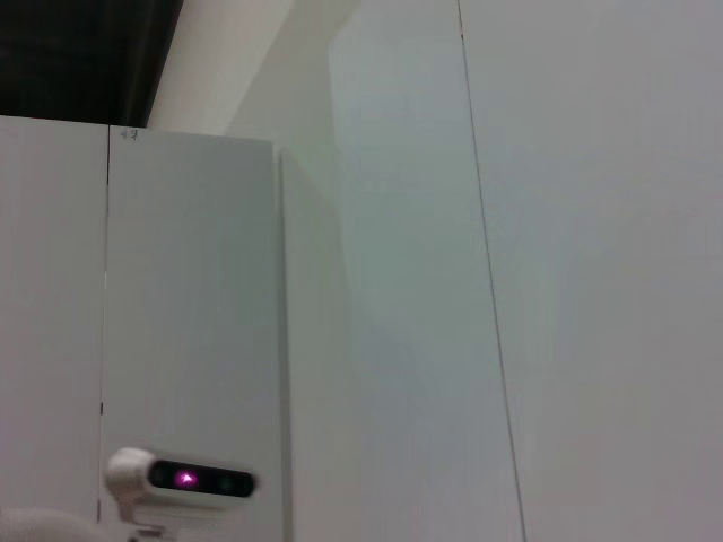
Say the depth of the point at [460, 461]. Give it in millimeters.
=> about 795 mm
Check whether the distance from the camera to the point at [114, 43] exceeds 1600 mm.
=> yep
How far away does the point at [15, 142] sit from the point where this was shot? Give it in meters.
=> about 1.279 m
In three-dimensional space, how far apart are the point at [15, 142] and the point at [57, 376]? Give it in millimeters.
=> about 441 mm
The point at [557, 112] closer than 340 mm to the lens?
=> nope
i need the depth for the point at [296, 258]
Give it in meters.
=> about 1.324 m
